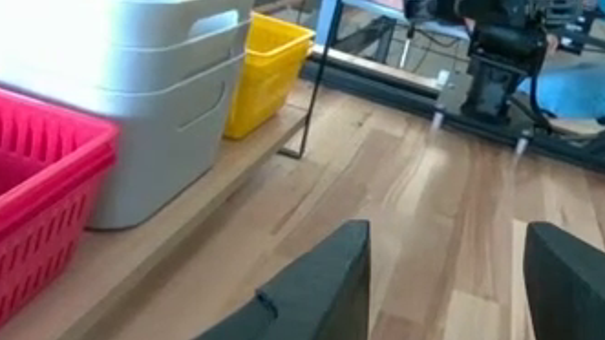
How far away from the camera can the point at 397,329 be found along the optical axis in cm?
35.6

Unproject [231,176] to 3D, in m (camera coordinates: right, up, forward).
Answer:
(-0.045, -0.004, 0.401)

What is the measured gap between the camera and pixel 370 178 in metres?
0.537

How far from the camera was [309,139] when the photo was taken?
0.588 m

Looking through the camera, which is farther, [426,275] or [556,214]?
[556,214]

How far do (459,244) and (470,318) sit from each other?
93 mm

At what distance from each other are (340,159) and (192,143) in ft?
0.778

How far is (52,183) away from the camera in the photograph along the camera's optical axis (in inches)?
9.33

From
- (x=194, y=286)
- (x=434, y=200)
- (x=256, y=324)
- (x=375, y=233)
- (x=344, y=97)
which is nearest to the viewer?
(x=256, y=324)

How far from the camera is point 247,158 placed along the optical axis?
430mm

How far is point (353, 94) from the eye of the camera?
2.438 feet

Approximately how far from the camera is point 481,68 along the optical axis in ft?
2.260

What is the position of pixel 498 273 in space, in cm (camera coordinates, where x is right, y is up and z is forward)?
(14.7, -7.8, 43.0)

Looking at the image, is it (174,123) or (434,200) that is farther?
(434,200)

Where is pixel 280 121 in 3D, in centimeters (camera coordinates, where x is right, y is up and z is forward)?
(-1.6, 4.0, 49.4)

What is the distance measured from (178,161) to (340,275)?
0.872ft

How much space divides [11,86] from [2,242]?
10.0cm

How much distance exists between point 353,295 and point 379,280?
1.061 feet

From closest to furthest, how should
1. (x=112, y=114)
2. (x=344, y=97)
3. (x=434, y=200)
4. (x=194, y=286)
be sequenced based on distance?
(x=112, y=114), (x=194, y=286), (x=434, y=200), (x=344, y=97)

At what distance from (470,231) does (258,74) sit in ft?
0.710

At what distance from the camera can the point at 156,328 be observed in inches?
12.96

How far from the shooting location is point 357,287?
0.085 metres

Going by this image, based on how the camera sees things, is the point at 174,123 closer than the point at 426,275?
Yes
